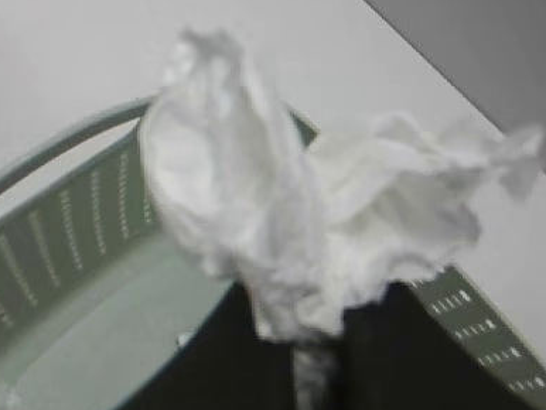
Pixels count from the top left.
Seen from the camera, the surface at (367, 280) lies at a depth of 9 cm.
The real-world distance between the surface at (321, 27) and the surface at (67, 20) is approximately 16 cm.
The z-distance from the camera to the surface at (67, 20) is 41 cm.
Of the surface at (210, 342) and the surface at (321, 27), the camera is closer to the surface at (210, 342).
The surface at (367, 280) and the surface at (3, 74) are 35 cm apart.
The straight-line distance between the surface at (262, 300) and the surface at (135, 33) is 36 cm.
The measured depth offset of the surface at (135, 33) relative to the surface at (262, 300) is 33 cm.
